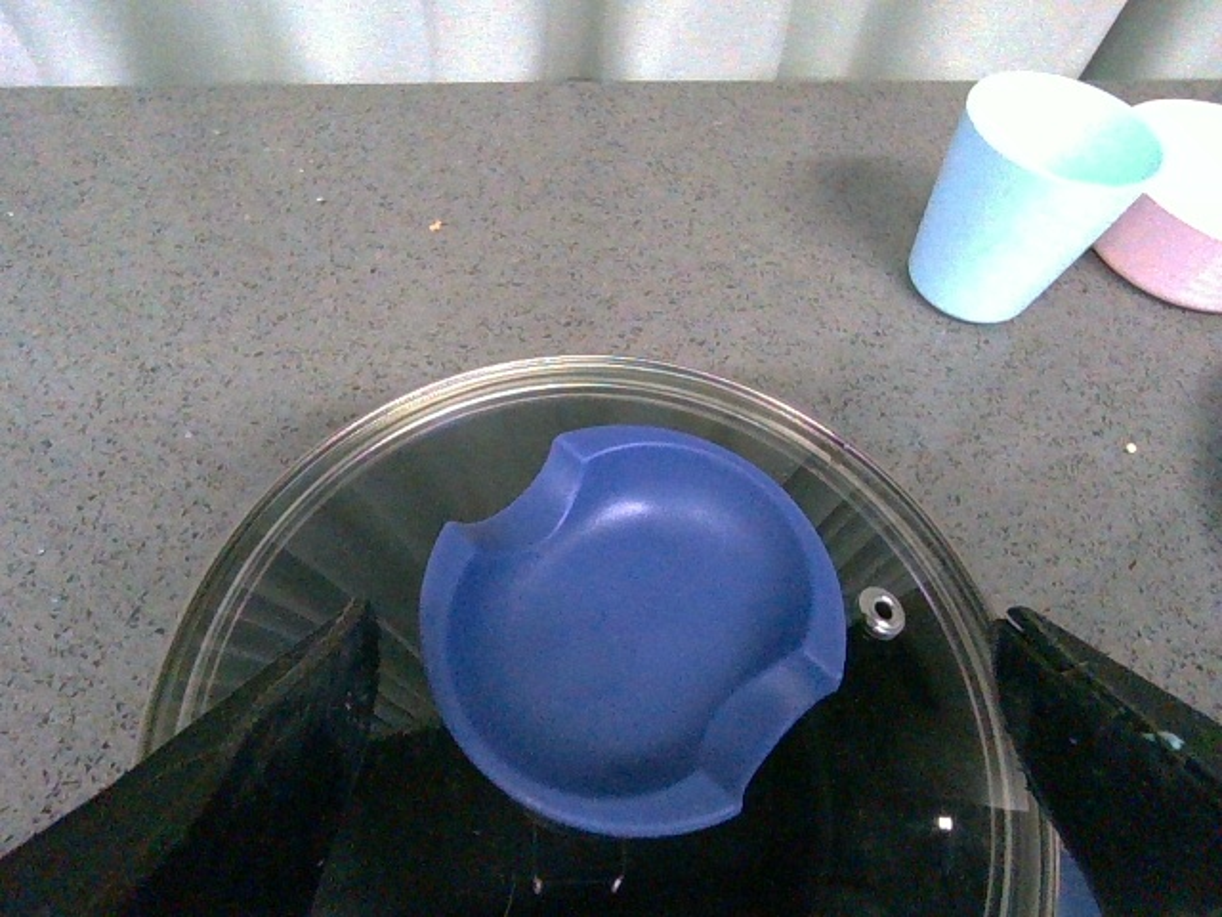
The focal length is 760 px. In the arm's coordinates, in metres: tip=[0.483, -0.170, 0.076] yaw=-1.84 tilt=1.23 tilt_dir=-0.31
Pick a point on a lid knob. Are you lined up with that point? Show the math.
Lid knob: at (629, 621)
Going straight down, the gripper lands at: (668, 647)
Gap right in the picture ≈ -0.005 m
Gap up in the picture ≈ 0.004 m
Picture right, in the arm's axes = (cos(yaw), sin(yaw)) = (cos(-1.84), sin(-1.84)) = (-0.266, -0.964)
Picture up, in the arm's axes = (-sin(yaw), cos(yaw)) = (0.964, -0.266)
Move = gap right × picture right + gap up × picture up = -0.005 × (-0.266, -0.964) + 0.004 × (0.964, -0.266) = (0.005, 0.004) m
Target = tip + move = (0.483, -0.170) + (0.005, 0.004) = (0.488, -0.166) m
Length of the move = √(0.005² + 0.004²) = 0.006 m
Lined up (within 0.02 m)? 0.006 < 0.02, so yes
